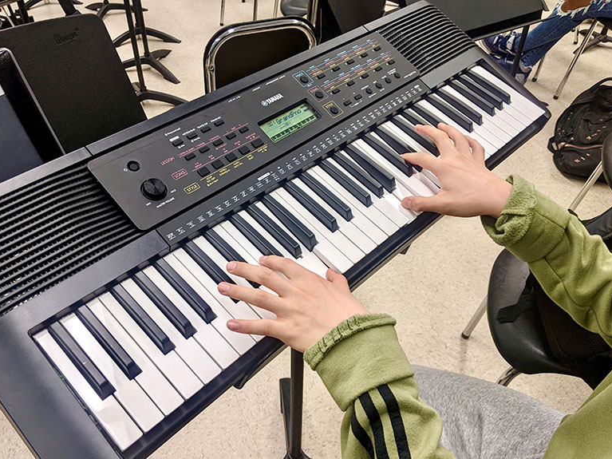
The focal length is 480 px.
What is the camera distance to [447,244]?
6.02 feet

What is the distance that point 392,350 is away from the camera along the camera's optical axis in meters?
0.62

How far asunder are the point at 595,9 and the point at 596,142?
0.64 metres

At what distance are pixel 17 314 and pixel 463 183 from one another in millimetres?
688

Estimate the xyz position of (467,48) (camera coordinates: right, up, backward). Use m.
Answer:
(0.37, 0.42, -1.11)

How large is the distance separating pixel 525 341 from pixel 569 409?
2.00 ft

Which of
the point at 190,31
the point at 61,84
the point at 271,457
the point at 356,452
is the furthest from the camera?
the point at 190,31

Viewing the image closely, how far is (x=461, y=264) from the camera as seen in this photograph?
1.77 metres

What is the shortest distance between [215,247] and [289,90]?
338mm

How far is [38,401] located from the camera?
51cm

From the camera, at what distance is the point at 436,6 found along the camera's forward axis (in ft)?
4.44

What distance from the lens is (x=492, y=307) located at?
105cm

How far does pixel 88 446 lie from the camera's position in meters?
0.50

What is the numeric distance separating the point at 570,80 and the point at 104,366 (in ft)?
9.96

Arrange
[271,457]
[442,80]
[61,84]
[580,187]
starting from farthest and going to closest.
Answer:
1. [580,187]
2. [271,457]
3. [442,80]
4. [61,84]

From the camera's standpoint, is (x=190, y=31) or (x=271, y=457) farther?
(x=190, y=31)

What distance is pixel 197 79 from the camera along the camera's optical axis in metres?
2.45

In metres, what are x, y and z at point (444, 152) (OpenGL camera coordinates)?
(0.25, 0.14, -0.87)

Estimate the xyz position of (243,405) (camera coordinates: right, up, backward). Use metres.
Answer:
(-0.17, -0.49, -1.33)

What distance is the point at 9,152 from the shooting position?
2.17ft

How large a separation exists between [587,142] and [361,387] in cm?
202

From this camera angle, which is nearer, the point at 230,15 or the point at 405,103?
the point at 405,103

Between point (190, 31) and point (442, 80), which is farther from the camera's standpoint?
point (190, 31)
